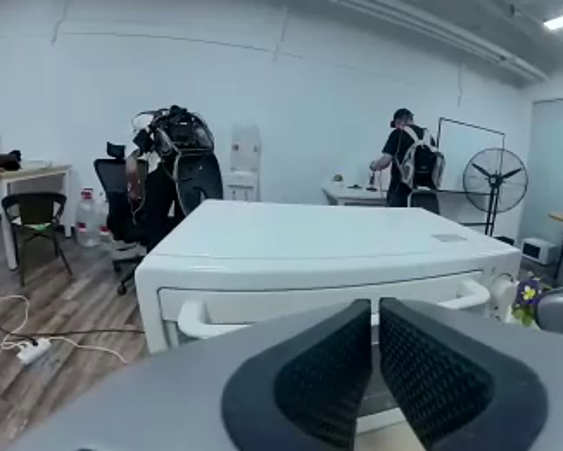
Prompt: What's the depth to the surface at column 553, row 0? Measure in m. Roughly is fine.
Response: 1.3 metres

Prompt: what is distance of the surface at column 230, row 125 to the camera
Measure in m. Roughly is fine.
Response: 2.6 metres

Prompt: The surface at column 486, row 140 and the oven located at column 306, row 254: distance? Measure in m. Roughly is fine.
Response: 3.6 metres

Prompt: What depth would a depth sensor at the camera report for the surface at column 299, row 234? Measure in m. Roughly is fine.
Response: 0.3 metres

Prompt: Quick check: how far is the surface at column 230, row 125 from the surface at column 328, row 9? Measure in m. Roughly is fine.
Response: 1.7 metres

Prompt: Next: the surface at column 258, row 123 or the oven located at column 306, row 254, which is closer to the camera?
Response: the oven located at column 306, row 254

